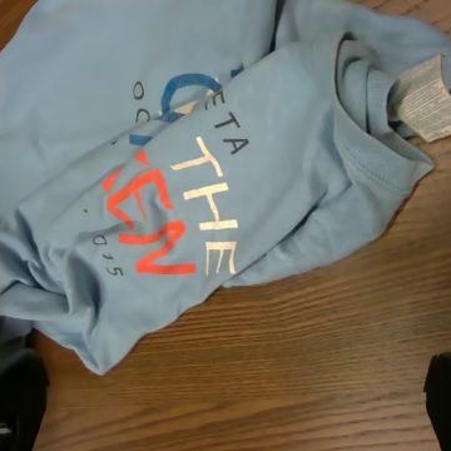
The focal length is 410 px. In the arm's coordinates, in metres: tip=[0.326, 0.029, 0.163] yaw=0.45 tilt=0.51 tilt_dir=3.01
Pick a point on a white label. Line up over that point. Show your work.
White label: at (430, 110)
Where the gripper would land: (350, 246)
Error right in the image ≈ 0.037 m
Error up in the image ≈ 0.073 m
Image right, in the arm's axes = (cos(yaw), sin(yaw)) = (cos(0.45), sin(0.45)) = (0.900, 0.435)
Image up, in the arm's axes = (-sin(yaw), cos(yaw)) = (-0.435, 0.900)
Move = error right × image right + error up × image up = 0.037 × (0.900, 0.435) + 0.073 × (-0.435, 0.900) = (0.002, 0.082) m
Goal = tip + move = (0.326, 0.029) + (0.002, 0.082) = (0.328, 0.111) m
Distance to move = √(0.002² + 0.082²) = 0.082 m
Lined up before the move (within 0.02 m)? 0.082 ≥ 0.02, so no
